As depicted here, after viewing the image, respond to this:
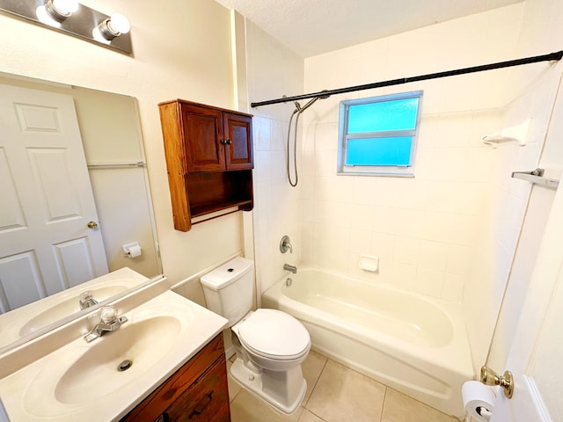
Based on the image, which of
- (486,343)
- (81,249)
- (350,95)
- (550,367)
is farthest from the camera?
(350,95)

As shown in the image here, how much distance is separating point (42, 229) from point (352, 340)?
1.81 m

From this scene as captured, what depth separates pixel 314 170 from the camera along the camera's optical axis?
2.26m

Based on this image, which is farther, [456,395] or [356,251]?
[356,251]

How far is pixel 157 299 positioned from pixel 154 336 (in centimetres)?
19

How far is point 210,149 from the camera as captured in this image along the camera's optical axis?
48.3 inches

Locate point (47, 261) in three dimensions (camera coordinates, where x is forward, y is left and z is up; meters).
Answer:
(0.87, 0.89, -0.19)

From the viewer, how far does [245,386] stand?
159 cm

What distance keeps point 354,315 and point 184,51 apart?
7.92 ft

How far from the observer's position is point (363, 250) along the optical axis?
7.12 feet

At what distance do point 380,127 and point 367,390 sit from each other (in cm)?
200

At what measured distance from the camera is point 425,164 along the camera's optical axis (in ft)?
5.85

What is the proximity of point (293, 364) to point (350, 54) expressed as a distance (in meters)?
2.29

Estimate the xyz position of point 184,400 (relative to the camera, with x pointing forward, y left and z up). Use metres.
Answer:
(0.87, 0.37, -0.72)

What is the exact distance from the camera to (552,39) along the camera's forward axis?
1.02 metres

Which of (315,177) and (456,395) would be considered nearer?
(456,395)

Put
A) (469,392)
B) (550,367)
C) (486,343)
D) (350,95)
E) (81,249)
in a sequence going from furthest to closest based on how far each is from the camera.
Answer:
1. (350,95)
2. (486,343)
3. (81,249)
4. (469,392)
5. (550,367)

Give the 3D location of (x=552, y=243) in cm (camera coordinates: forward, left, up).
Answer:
(50, -60, -7)

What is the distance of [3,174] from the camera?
746mm

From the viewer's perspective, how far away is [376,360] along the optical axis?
157cm

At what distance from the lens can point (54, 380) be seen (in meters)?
0.76

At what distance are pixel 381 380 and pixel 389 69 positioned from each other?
2.29 m
